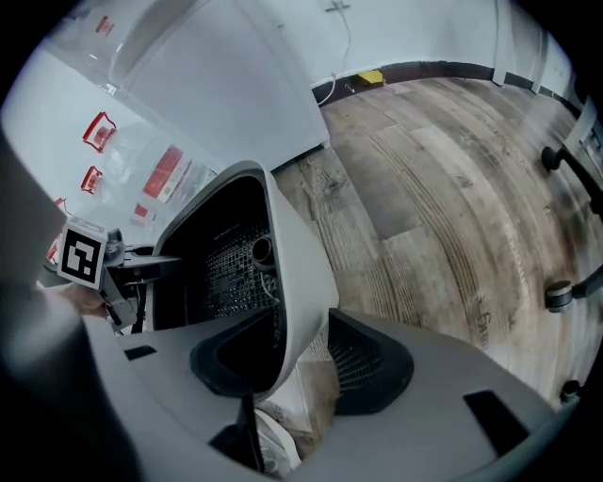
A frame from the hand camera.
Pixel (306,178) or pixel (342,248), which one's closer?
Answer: pixel (342,248)
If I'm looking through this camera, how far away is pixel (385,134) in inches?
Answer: 11
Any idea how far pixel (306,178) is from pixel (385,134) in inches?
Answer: 9
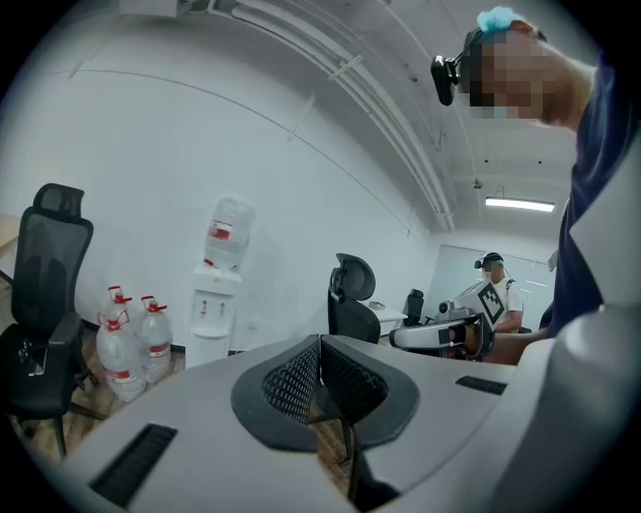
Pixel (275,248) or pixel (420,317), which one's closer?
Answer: pixel (275,248)
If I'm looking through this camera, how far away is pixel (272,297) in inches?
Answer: 54
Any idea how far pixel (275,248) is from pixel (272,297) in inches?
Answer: 18
